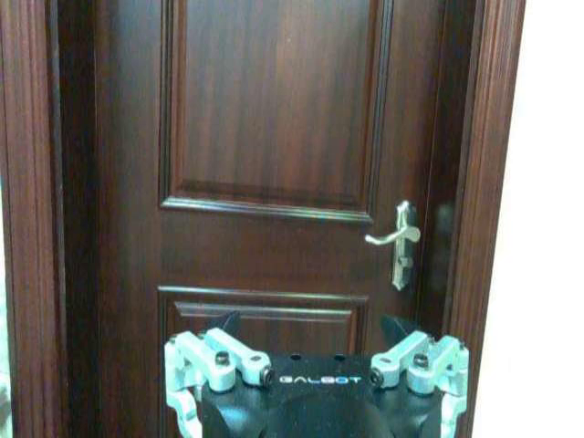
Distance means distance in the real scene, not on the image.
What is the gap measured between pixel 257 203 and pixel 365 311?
29.2 centimetres

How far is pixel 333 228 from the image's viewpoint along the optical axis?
62.4 centimetres

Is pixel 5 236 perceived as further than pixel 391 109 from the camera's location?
No

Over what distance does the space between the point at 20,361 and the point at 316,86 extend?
2.056ft

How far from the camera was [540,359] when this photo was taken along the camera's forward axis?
23.47 inches

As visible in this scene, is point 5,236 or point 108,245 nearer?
point 5,236

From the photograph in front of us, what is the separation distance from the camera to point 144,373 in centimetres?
61.5

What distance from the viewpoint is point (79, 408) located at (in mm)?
547

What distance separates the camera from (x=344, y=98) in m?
0.604

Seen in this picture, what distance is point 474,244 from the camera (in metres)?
0.539

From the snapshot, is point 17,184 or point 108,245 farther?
point 108,245

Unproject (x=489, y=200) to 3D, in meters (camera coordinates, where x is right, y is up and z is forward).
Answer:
(0.350, 0.031, 0.532)

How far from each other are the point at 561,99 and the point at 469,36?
0.197 m

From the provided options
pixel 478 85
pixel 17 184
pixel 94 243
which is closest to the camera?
pixel 17 184

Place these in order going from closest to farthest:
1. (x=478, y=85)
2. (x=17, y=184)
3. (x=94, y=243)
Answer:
(x=17, y=184), (x=478, y=85), (x=94, y=243)

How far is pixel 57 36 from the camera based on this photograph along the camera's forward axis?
17.86 inches

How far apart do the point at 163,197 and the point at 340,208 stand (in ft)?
1.178

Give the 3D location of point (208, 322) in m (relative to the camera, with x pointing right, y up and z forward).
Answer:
(-0.182, -0.154, 0.614)

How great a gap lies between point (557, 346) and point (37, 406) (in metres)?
0.964

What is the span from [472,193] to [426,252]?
132 mm

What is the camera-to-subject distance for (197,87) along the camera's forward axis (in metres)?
0.575

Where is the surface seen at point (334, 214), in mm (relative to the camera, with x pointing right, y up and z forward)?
(80, 13, 623)

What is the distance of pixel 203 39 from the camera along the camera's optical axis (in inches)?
22.34
